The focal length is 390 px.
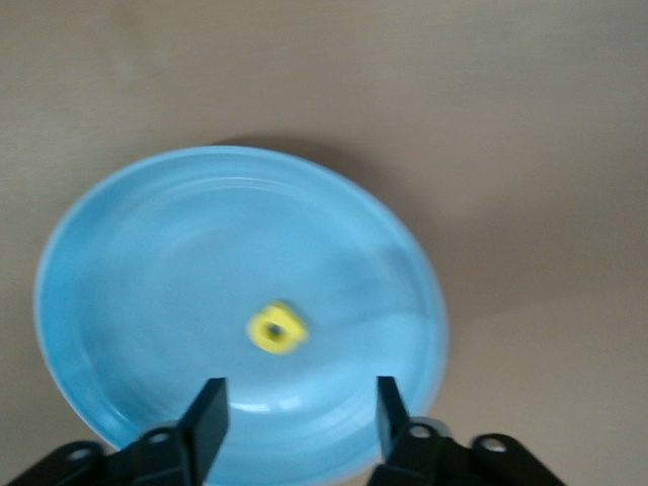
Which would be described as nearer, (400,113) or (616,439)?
(400,113)

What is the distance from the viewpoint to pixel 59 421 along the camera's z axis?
24.3 cm

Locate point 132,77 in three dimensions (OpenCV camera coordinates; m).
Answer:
(-0.086, -0.075, 0.173)

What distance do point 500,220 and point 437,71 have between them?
0.08 m

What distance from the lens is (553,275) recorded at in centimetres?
20.4

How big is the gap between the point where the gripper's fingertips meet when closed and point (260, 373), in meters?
0.07

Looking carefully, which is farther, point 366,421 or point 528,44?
point 366,421

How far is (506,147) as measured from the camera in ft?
0.60

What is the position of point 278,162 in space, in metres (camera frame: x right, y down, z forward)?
(-0.020, -0.036, 0.165)

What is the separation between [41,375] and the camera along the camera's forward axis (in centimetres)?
23.1

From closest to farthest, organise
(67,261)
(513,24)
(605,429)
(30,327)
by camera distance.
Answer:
1. (513,24)
2. (67,261)
3. (30,327)
4. (605,429)

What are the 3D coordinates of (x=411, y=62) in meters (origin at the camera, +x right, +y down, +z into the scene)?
(0.037, -0.080, 0.169)

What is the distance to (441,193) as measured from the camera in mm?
190

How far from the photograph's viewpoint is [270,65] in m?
0.17

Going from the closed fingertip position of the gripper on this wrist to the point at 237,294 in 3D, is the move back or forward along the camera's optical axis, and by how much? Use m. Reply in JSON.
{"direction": "forward", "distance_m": 0.041}

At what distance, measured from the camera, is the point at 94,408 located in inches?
8.34

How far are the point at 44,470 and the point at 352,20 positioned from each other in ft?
0.60

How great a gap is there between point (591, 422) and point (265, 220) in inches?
9.13

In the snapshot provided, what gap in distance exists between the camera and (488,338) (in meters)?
0.22

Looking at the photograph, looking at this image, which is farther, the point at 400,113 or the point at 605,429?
the point at 605,429

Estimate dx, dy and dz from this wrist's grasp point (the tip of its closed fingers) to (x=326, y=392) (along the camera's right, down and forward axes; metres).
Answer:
(0.010, 0.021, 0.061)

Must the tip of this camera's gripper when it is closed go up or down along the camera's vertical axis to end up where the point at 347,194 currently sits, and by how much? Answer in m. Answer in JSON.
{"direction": "up", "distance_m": 0.085}

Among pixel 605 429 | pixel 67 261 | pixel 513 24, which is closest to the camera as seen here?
pixel 513 24

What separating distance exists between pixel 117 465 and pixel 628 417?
0.908ft

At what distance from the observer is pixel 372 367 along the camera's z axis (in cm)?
21.7

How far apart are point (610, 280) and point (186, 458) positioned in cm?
21.6
